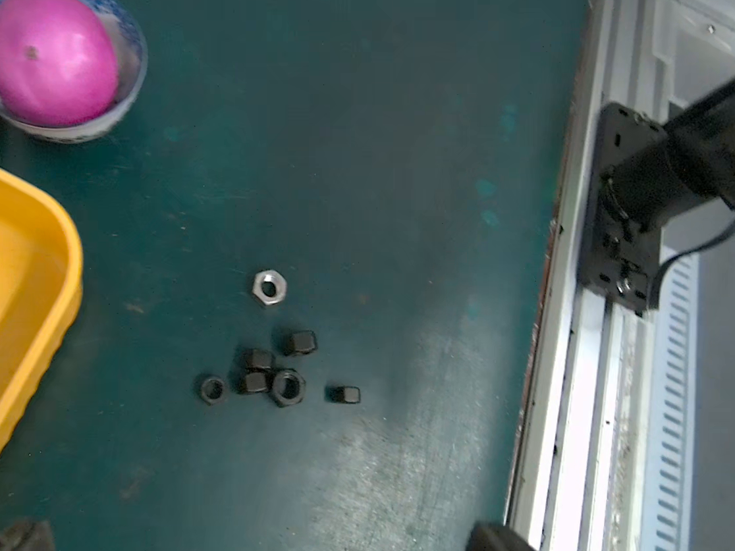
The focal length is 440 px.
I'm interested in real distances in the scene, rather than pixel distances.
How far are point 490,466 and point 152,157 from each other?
1.117ft

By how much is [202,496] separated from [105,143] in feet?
0.837

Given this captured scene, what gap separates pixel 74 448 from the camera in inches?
9.58

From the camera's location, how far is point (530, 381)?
1.298ft

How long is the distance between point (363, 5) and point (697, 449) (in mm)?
469

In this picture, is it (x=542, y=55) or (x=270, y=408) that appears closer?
(x=270, y=408)

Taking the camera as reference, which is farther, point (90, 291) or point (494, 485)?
point (494, 485)

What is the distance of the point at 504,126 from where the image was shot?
0.474 meters

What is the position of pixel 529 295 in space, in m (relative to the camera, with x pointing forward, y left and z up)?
(0.422, -0.130, -0.018)

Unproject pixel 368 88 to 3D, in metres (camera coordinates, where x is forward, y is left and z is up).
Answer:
(0.426, 0.004, 0.160)

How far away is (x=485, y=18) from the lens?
0.513 meters

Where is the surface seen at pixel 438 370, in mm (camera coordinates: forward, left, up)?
(365, -51, -70)

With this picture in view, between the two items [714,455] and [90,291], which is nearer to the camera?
[90,291]

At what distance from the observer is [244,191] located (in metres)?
0.346

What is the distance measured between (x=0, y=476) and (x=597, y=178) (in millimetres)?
538

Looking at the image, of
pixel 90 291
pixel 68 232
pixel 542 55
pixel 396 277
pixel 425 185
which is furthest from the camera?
pixel 542 55

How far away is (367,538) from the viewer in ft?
0.996

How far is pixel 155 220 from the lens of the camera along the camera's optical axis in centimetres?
30.9

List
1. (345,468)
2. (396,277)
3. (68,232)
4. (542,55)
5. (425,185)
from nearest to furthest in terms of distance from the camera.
1. (68,232)
2. (345,468)
3. (396,277)
4. (425,185)
5. (542,55)

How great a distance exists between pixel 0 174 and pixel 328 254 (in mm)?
230

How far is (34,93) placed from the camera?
0.778 ft

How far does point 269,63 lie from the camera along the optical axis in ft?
1.286

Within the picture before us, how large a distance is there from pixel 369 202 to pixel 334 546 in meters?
0.248
